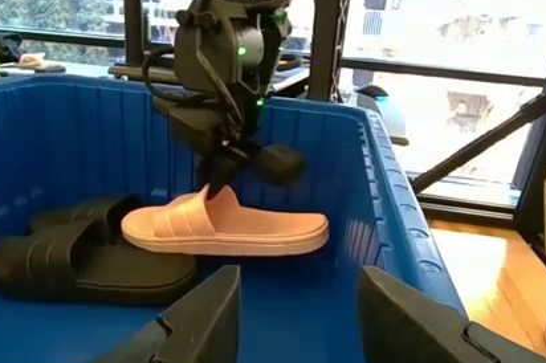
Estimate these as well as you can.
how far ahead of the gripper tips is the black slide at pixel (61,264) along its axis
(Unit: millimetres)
297 mm

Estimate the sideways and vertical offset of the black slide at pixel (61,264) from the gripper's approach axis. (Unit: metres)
Left: 0.216 m, then down: 0.143 m

